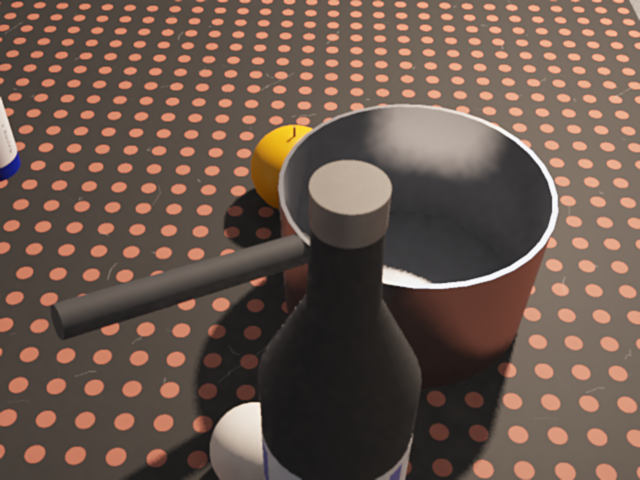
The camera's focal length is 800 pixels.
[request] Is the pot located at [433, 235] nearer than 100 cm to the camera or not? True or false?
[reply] True.
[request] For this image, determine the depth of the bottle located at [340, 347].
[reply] Around 32.6 cm.
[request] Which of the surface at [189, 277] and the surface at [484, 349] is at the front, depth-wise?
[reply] The surface at [189, 277] sits closer.
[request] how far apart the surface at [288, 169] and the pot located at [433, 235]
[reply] Estimated: 16.7 cm.
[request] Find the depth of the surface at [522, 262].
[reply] Roughly 52.2 cm.
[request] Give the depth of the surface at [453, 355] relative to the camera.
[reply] The camera is 56.3 cm from the surface at [453, 355].
